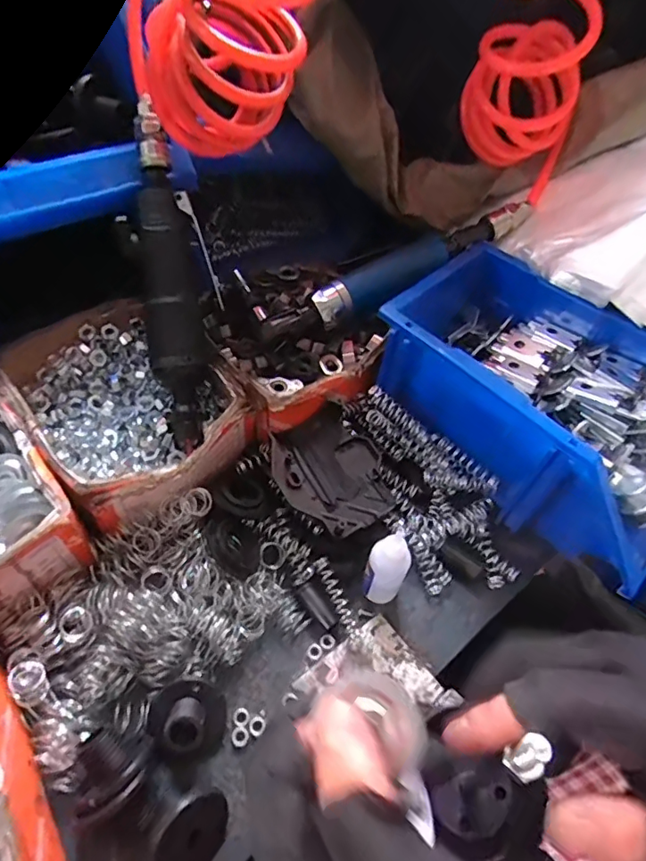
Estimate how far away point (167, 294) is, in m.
0.35
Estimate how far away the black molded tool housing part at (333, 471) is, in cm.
37.5
